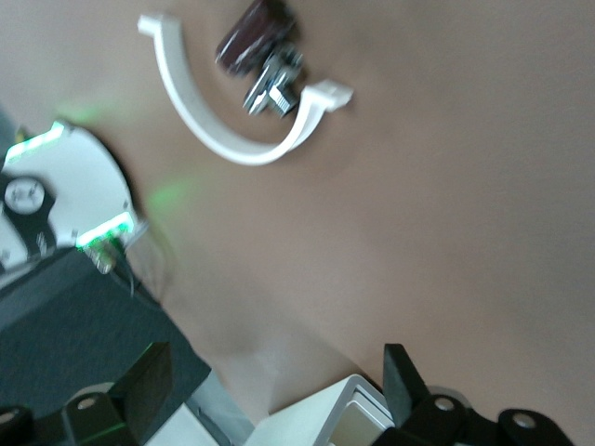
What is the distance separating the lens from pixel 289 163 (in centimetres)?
32.2

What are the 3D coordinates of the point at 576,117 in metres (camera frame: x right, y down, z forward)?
(0.147, -0.058, 0.190)

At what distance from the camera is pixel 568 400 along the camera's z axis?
0.286 m

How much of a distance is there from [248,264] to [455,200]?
26.9cm

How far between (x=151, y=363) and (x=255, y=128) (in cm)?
23.8

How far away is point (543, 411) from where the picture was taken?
1.006ft

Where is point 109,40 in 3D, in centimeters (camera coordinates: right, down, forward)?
(-20.0, -19.5, 37.3)

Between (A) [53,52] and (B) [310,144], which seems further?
(A) [53,52]

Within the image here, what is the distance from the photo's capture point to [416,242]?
289 millimetres

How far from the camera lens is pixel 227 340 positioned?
0.613 meters

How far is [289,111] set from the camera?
27.7cm

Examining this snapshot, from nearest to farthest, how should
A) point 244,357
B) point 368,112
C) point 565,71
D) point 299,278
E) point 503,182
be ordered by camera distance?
point 565,71, point 503,182, point 368,112, point 299,278, point 244,357

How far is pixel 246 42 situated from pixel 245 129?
0.295 ft

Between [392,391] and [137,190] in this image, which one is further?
[137,190]

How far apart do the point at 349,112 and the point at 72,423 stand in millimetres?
236

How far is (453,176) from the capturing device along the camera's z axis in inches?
9.60

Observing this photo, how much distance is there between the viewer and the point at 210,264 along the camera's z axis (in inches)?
19.79
